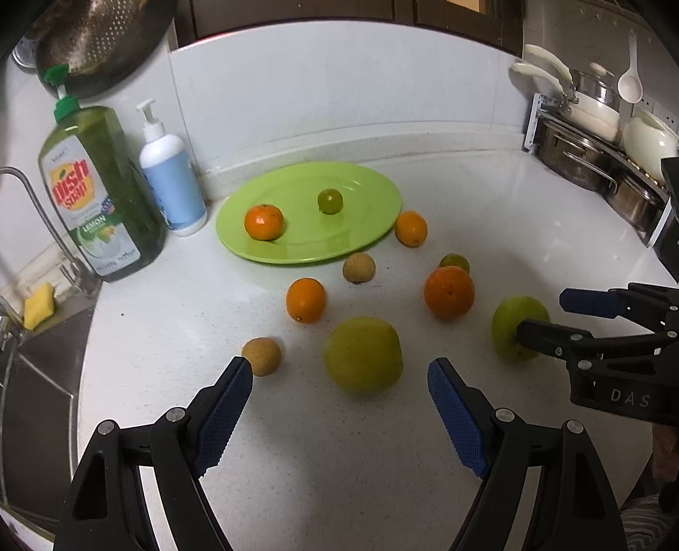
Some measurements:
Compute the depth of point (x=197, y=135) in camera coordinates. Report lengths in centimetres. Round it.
Approx. 31 cm.
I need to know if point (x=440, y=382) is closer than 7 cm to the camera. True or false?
False.
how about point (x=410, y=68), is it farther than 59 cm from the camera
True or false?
False.
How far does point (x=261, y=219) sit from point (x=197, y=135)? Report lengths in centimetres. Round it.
Approx. 20 cm.
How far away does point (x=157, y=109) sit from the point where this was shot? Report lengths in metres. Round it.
Approx. 0.25 m.
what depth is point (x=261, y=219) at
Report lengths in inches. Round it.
Approx. 10 in.
